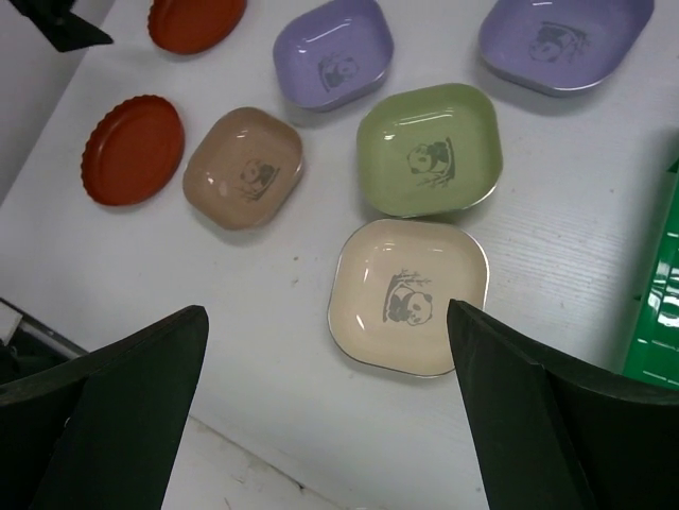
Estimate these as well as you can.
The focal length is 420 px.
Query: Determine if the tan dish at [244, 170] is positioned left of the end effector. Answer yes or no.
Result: Yes.
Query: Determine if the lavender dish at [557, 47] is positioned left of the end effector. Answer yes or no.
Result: No.
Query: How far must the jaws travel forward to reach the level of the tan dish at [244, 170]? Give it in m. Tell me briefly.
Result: Approx. 0.343 metres.
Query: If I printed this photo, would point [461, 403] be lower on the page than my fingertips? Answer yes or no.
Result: Yes.
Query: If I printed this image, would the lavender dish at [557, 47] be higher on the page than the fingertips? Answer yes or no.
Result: Yes.
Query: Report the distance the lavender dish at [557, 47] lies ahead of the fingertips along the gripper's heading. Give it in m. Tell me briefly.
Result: 0.375 metres forward.
